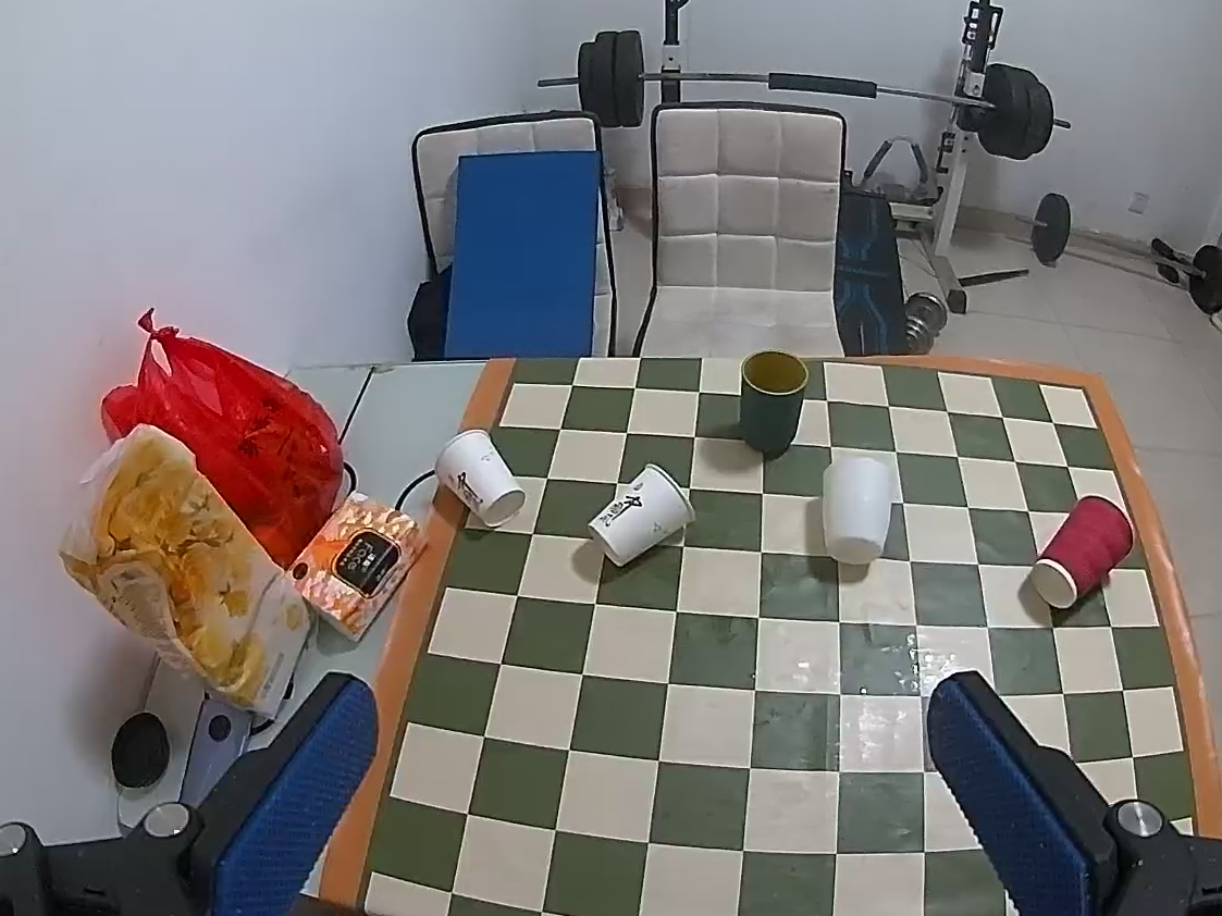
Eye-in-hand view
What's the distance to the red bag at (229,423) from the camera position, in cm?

about 58.1 cm

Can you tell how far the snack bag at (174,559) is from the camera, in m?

about 0.439 m

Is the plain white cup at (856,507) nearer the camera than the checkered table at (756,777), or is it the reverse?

the checkered table

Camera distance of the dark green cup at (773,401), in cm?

about 67.2 cm

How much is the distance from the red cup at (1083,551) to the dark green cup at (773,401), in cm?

about 35.9 cm

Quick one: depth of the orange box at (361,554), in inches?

about 24.2 in

